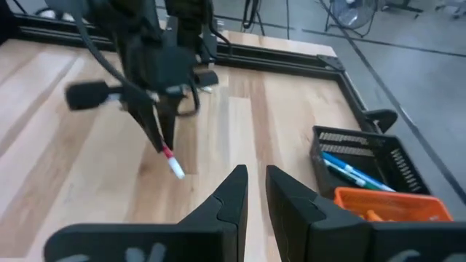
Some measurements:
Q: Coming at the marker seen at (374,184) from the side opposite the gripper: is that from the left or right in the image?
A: Right
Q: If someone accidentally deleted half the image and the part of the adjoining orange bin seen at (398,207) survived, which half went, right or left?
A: Left
